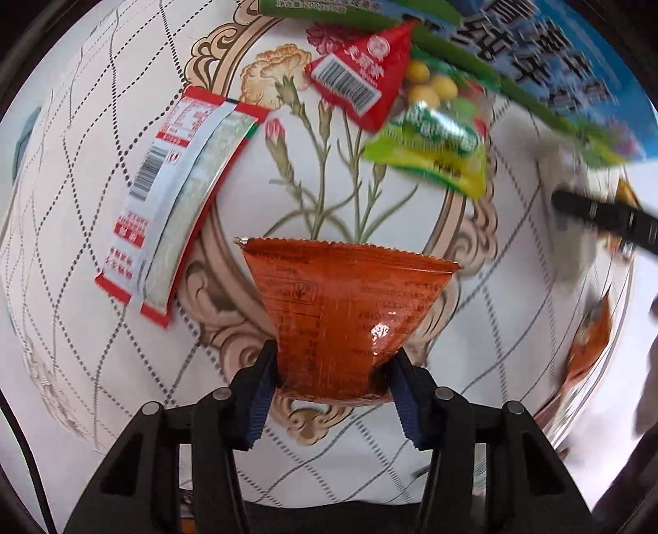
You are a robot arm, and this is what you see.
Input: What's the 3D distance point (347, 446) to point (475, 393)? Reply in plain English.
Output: A straight line from point (347, 446) to point (475, 393) would be 9.5 centimetres long.
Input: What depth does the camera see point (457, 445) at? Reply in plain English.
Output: From the lens, point (457, 445) is about 4.8 centimetres away.
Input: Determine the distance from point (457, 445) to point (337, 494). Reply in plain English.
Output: A string stretched from point (457, 445) to point (337, 494) would measure 16.7 centimetres.
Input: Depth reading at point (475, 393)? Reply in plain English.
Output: Point (475, 393) sits 14.2 centimetres from the camera.
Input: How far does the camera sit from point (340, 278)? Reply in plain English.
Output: The distance from the camera to point (340, 278) is 8.4 centimetres.
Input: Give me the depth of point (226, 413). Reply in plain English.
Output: Point (226, 413) sits 6.5 centimetres from the camera.
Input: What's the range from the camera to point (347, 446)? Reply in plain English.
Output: The z-distance from the camera to point (347, 446) is 14.3 centimetres.
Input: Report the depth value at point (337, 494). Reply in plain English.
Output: The depth of point (337, 494) is 14.8 centimetres.
